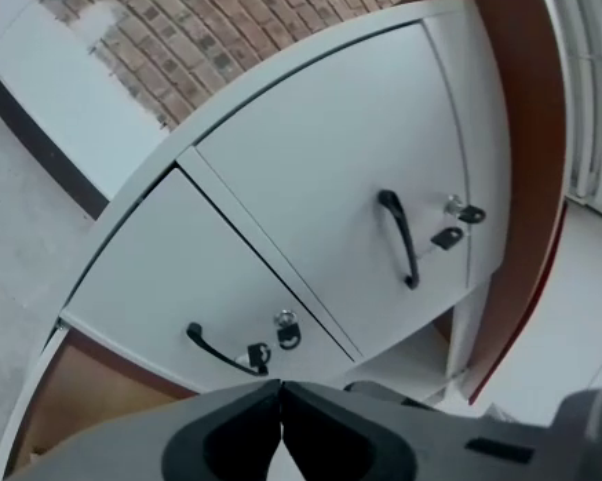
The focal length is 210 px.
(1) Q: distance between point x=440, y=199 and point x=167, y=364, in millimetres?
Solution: Approximately 310 mm.
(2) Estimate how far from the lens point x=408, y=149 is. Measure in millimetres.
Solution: Approximately 139 mm.
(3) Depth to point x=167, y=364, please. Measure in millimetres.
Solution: Approximately 168 mm.
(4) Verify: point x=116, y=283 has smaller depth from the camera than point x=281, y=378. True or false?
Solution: True.
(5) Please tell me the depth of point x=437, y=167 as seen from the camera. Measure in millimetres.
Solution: Approximately 151 mm.
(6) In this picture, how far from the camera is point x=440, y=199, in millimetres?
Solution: Approximately 165 mm.
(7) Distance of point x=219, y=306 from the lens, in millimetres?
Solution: Approximately 154 mm.
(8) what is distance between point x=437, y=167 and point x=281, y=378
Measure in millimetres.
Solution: Approximately 278 mm.
